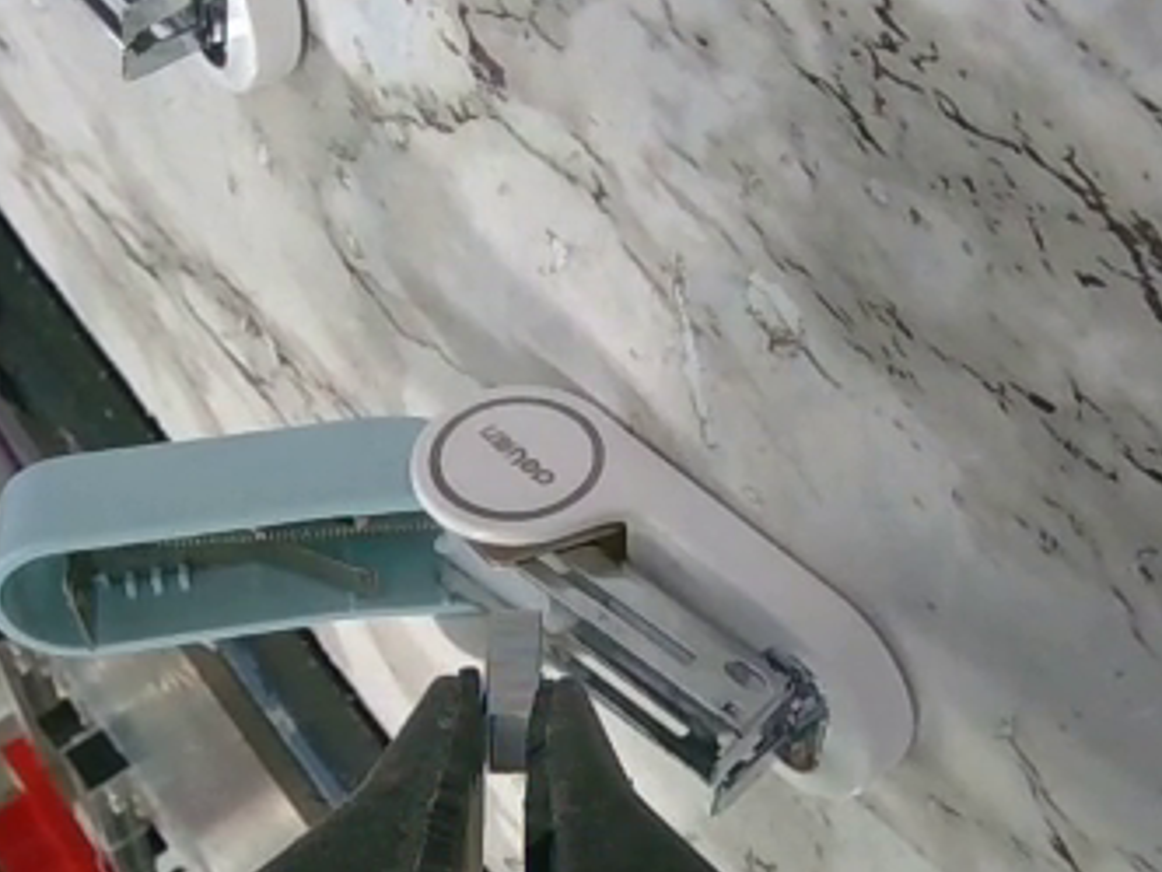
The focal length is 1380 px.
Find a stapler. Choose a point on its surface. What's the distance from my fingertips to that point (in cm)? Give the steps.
Where the fingertips would meet: pixel (524, 705), depth ≈ 14.9 cm
Stapler: pixel (523, 513), depth ≈ 16.0 cm
Ahead = object depth − fingertip depth = 16.0 − 14.9 = 1.1 cm
Right of the fingertips ≈ -0.1 cm
Down from the fingertips ≈ -2.1 cm
Total distance = √(ahead² + right² + down²) = √(1.1² + (-0.1)² + (-2.1)²) = 2.4 cm
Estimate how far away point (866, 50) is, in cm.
11.0
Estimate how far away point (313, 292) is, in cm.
22.7
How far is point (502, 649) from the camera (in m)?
0.145
